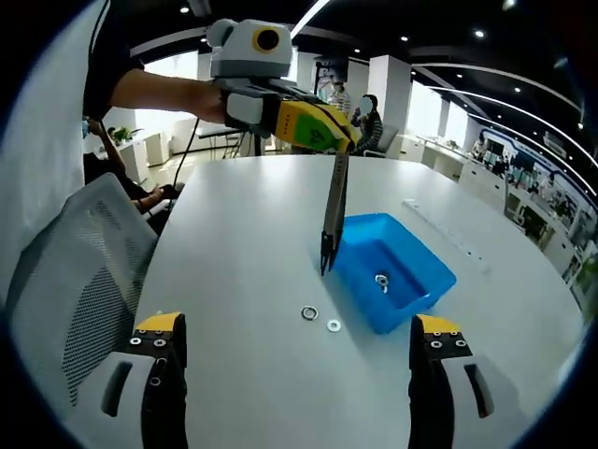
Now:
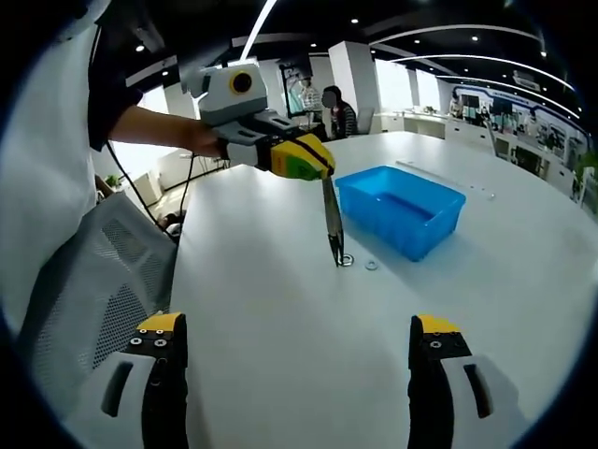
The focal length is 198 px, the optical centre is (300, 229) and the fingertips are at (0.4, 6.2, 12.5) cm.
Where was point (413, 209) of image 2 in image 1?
[400, 269]
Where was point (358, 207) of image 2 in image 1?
[342, 258]
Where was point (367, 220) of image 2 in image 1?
[348, 274]
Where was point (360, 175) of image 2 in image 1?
[355, 219]
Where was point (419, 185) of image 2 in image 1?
[413, 250]
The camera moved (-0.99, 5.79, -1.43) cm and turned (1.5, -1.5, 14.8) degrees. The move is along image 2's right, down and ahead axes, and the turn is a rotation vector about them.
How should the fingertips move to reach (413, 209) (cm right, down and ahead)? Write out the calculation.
Match in image 1: (400, 269)
Lens distortion: too large to triangulate
Estimated depth ≈ 28.2 cm
Right of the camera ≈ 18.4 cm
Down from the camera ≈ -3.3 cm
Offset = (right, down, depth) - fingertips = (18.4, -3.3, 28.2) - (0.4, 6.2, 12.5) = (18.0, -9.5, 15.7) cm
Between the fingers? no
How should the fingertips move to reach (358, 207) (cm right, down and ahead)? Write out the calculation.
Match in image 1: (342, 258)
Lens distortion: small
Without the rotation = (342, 258) rotated by (-1.5, 1.5, -14.8) degrees = (354, 251)
Shift in y = 251 - 207 = 44 px
Pixels from centre = 251 - 229 = 22 px
Depth = (focal length · move down - pixels from centre · move ahead) / shift = (198 · 5.79 - 22 · (-1.43)) / 44 = (1146.42 - (-31.46)) / 44 = 1177.88 / 44 = 26.8 cm
Right of the camera ≈ 8.2 cm
Down from the camera ≈ -3.1 cm
Offset = (right, down, depth) - fingertips = (8.2, -3.1, 26.8) - (0.4, 6.2, 12.5) = (7.8, -9.3, 14.3) cm
Between the fingers? no
